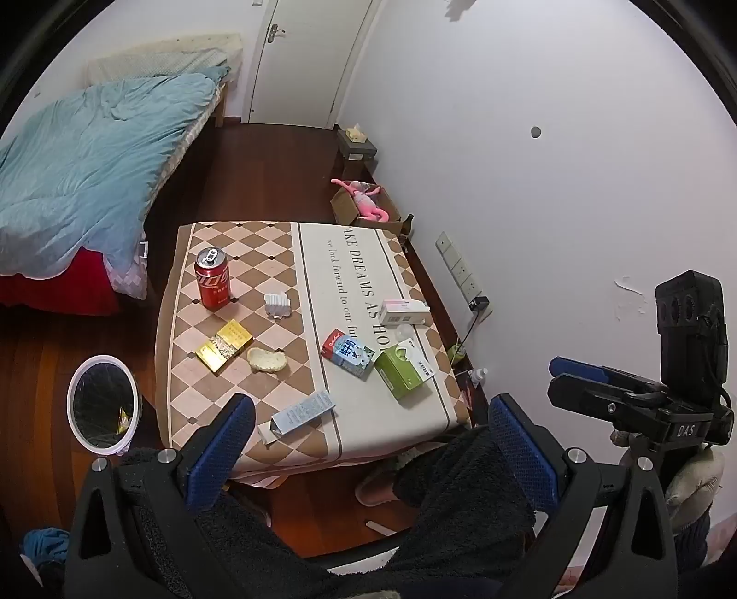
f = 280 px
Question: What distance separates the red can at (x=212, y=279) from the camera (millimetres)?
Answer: 431

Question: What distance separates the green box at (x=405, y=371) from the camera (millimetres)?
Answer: 486

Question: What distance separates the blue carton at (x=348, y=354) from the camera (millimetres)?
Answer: 502

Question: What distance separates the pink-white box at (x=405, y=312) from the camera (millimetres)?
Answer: 589

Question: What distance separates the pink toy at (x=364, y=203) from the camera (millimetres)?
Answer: 1343

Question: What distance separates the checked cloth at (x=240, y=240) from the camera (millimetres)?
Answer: 614

